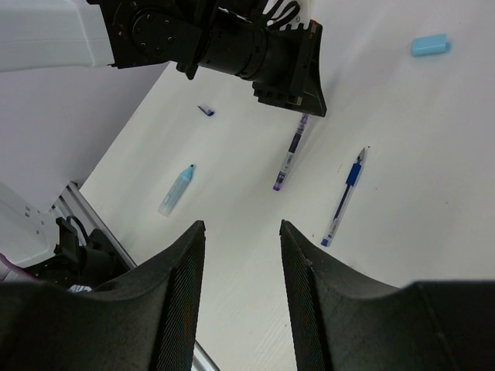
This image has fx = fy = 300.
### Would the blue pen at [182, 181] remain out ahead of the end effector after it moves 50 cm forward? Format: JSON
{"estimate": false}

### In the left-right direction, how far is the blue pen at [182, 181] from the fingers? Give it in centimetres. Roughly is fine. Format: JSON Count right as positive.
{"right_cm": -11}

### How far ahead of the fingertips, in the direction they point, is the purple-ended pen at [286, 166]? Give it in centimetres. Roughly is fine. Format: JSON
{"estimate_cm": 23}

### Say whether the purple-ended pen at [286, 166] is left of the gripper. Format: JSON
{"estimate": false}

